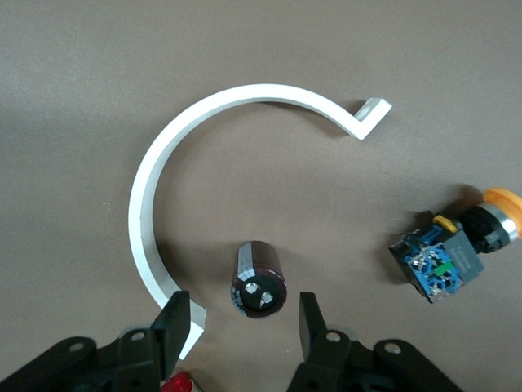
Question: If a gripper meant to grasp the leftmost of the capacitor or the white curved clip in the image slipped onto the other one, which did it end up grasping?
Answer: The capacitor.

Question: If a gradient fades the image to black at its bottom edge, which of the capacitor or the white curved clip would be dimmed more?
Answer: The capacitor.

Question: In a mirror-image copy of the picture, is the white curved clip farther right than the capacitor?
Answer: Yes.

